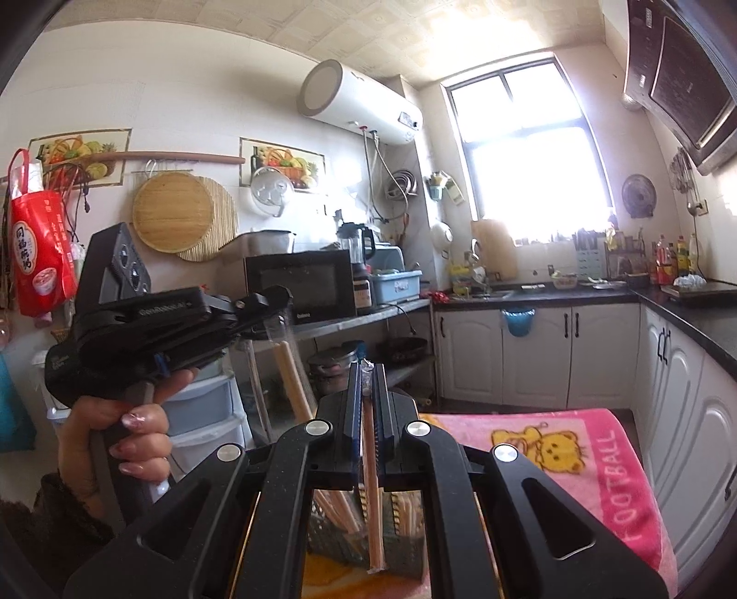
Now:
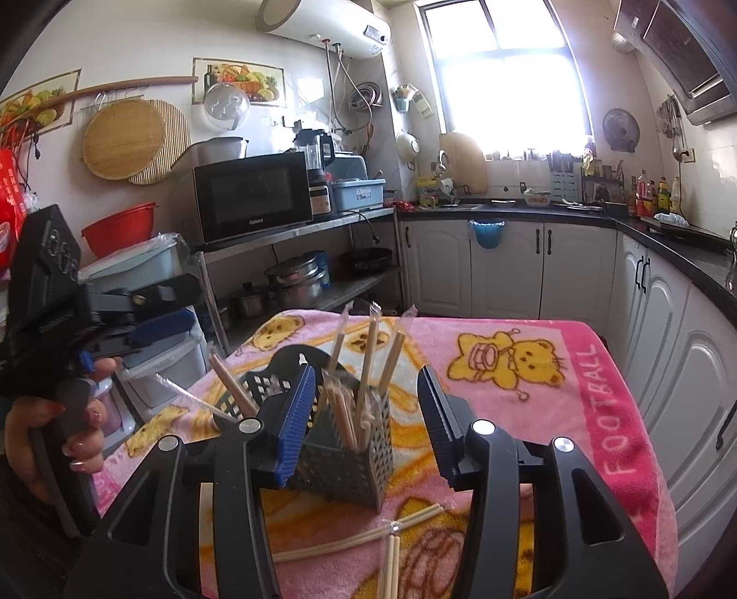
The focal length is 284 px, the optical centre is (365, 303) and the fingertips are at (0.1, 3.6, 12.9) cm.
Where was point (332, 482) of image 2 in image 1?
[385, 558]
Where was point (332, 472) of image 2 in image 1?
[387, 551]
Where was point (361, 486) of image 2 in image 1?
[410, 562]
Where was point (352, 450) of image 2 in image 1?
[408, 537]
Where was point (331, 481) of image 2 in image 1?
[384, 557]
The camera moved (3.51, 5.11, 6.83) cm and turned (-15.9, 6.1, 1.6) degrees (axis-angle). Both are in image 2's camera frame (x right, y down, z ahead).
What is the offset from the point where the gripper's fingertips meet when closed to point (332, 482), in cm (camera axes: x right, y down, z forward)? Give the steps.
In image 1: (385, 558)
Lens distortion: too large to triangulate
Depth by eye ≈ 23.7 cm
Right of the camera ≈ -3.3 cm
Down from the camera ≈ 17.6 cm
Offset = (right, down, depth) - fingertips = (-3.3, 17.6, 23.7) - (0.1, 3.6, 12.9) = (-3.4, 14.0, 10.8) cm
Would the fingertips close on that exact spot? no
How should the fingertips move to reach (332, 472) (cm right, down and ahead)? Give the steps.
In image 1: (387, 551)
Lens distortion: too large to triangulate
Depth by eye ≈ 22.6 cm
Right of the camera ≈ -3.0 cm
Down from the camera ≈ 15.5 cm
Offset = (right, down, depth) - fingertips = (-3.0, 15.5, 22.6) - (0.1, 3.6, 12.9) = (-3.1, 11.9, 9.7) cm
Would the fingertips close on that exact spot? no
